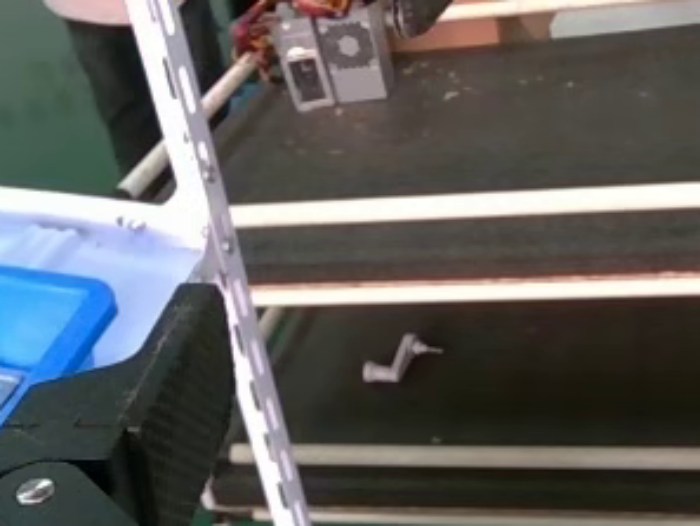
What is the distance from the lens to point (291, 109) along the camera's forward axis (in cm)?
163.2

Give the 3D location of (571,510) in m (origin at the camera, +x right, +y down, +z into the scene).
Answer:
(0.287, 0.319, 1.297)

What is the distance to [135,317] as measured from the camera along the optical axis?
1.973 ft

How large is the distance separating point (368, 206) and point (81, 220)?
523mm

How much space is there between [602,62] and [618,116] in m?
0.22

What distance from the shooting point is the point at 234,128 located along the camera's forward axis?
5.234ft

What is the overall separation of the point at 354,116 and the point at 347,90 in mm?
79

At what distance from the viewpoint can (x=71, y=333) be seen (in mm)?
507

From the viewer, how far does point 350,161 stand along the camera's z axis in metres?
1.41

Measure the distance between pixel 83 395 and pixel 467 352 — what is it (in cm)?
148.2

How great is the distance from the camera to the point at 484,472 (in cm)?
138.9

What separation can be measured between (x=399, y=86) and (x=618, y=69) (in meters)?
0.35

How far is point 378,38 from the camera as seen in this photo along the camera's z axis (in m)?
1.60

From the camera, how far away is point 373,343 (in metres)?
1.66

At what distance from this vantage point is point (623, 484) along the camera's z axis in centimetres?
129.7

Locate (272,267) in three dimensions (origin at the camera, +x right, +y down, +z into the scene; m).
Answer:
(-0.089, 0.006, 1.270)

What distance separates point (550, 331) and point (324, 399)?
36.4 centimetres

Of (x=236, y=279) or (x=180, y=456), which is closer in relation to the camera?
(x=180, y=456)

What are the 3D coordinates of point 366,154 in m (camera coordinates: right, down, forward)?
(0.027, -0.149, 1.422)
